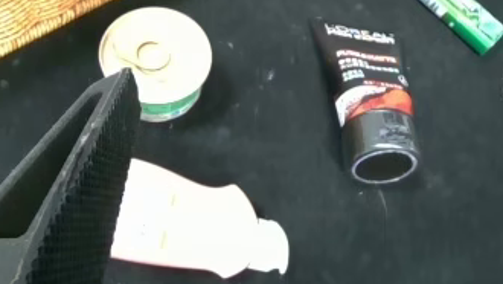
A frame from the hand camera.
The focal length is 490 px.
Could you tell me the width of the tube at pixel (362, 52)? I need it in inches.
2.0 inches
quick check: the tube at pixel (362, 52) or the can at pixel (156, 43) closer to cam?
The can
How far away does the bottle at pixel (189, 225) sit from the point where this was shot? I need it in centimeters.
26.5 centimeters
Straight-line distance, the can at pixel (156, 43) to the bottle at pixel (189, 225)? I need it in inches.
4.3 inches
